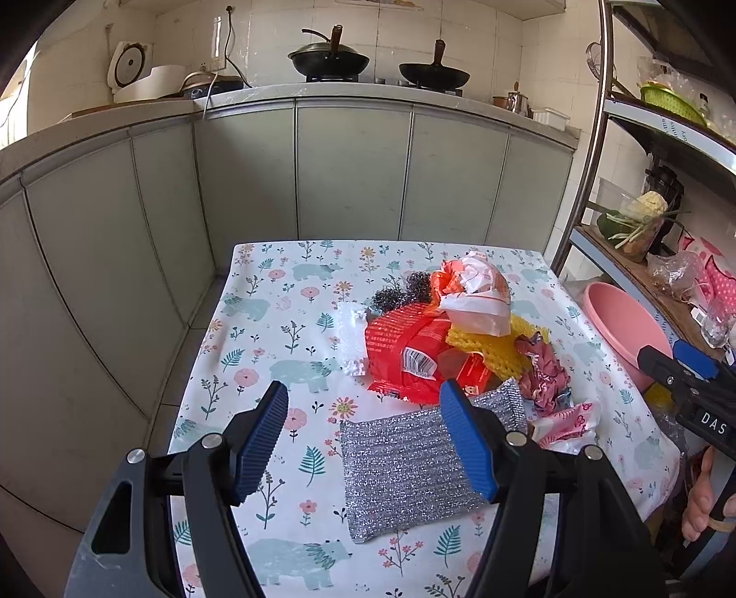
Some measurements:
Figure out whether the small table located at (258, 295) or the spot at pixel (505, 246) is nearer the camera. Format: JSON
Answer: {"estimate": "small table located at (258, 295)"}
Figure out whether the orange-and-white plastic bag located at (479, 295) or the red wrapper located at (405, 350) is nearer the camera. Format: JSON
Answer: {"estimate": "orange-and-white plastic bag"}
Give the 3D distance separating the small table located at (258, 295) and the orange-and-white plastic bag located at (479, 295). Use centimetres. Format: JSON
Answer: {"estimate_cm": 25.7}
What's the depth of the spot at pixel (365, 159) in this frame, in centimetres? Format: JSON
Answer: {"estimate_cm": 89.5}
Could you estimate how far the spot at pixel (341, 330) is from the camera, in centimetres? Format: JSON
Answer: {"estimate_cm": 28.1}
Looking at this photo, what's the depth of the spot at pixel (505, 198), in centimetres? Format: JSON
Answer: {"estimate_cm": 101.8}
